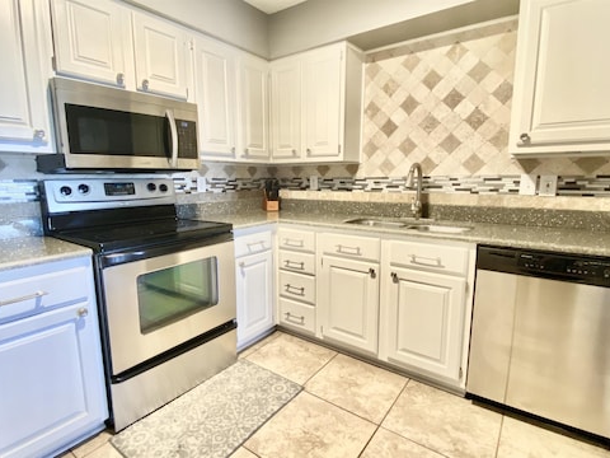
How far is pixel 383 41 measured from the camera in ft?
7.84

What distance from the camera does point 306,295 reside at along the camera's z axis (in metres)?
2.36

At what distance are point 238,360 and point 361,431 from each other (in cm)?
92

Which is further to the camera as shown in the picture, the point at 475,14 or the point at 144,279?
the point at 475,14

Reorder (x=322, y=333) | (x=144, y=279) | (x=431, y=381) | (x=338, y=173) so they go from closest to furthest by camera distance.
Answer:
(x=144, y=279) < (x=431, y=381) < (x=322, y=333) < (x=338, y=173)

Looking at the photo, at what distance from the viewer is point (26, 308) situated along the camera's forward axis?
1.27m

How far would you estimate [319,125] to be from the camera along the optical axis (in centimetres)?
252

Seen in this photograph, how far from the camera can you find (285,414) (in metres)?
1.71

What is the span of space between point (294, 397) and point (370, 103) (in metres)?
2.09

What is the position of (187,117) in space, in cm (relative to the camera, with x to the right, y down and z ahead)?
(-71, -67, 201)

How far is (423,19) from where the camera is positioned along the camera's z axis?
206 cm

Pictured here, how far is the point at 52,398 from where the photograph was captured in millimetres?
1373

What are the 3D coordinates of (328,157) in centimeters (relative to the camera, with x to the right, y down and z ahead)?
(17, -54, 252)

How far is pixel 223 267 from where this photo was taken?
2.03 metres

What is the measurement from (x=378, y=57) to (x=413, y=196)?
107 centimetres

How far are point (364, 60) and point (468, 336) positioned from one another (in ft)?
6.66

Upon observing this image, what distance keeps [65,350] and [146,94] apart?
4.37 feet

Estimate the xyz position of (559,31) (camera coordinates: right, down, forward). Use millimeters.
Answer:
(1208, -937, 1627)

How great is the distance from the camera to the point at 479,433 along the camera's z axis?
5.26 ft

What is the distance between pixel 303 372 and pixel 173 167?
1.46m

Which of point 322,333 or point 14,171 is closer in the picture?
point 14,171

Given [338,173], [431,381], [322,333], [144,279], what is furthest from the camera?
[338,173]
